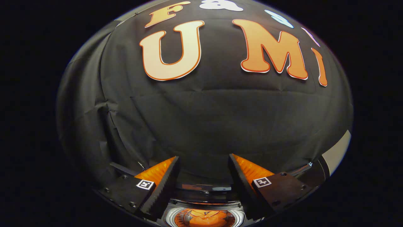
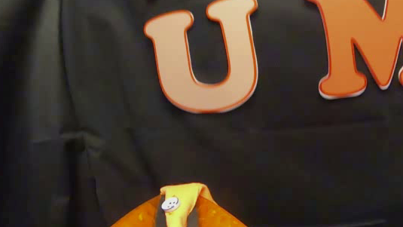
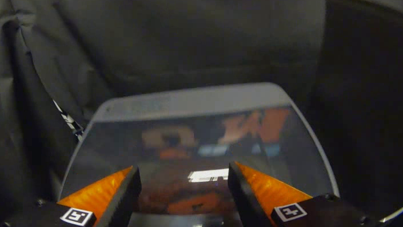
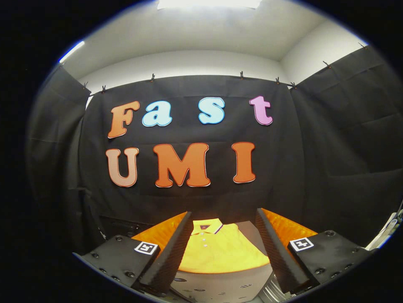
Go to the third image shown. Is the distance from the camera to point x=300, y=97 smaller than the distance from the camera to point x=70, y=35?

nope

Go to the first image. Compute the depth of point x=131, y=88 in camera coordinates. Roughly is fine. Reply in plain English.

Point x=131, y=88 sits about 449 millimeters away.

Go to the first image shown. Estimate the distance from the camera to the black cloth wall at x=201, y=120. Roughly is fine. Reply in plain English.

That's 460 millimeters.

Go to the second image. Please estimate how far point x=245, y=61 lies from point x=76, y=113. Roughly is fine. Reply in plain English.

Estimated: 541 millimeters.

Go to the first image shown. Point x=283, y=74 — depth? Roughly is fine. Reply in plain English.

The camera is 307 millimeters from point x=283, y=74.

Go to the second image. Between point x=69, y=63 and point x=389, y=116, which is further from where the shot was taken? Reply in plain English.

My answer is point x=69, y=63.

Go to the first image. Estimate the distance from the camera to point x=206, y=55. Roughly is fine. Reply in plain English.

Around 336 millimeters.

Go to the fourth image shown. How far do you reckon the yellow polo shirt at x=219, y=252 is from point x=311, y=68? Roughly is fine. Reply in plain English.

~2188 millimeters

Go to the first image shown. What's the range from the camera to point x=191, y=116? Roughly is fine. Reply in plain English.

It's about 463 millimeters away.

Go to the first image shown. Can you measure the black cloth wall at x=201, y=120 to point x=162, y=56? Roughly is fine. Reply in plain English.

Estimated: 384 millimeters.

